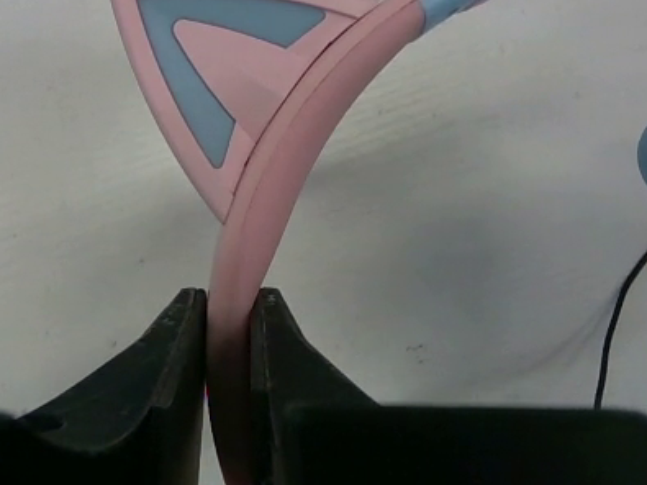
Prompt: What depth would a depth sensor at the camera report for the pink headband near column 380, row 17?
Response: 119 millimetres

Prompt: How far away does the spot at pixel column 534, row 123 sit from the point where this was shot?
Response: 295 millimetres

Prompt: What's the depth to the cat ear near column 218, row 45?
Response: 116 millimetres

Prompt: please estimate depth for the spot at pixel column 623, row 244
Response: 303 millimetres

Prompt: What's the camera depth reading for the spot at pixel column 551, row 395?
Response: 293 millimetres

